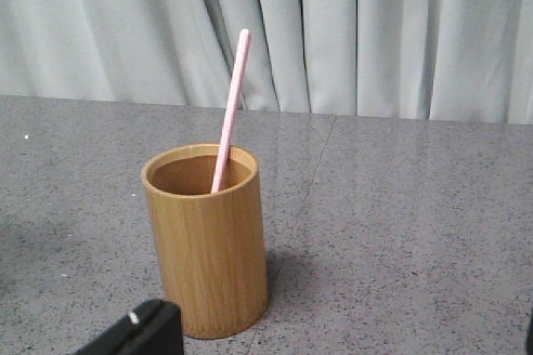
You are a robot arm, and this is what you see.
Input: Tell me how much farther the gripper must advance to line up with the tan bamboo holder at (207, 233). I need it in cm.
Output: 23.4 centimeters
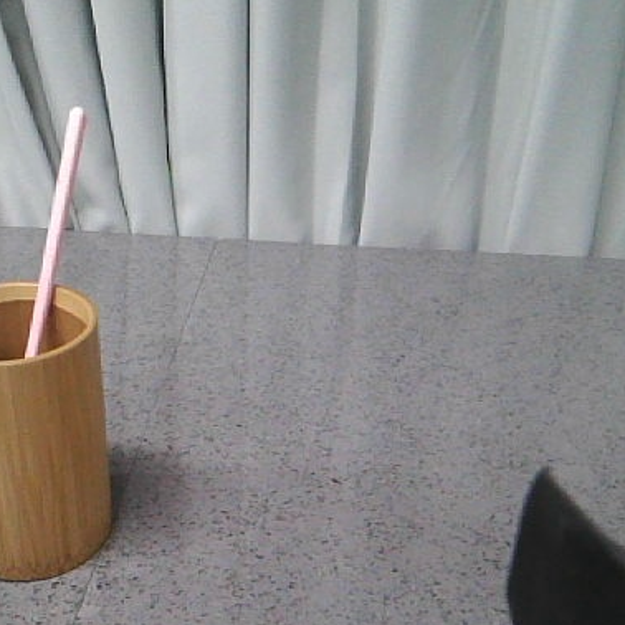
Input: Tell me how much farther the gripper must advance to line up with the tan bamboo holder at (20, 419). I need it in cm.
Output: 23.3 centimeters
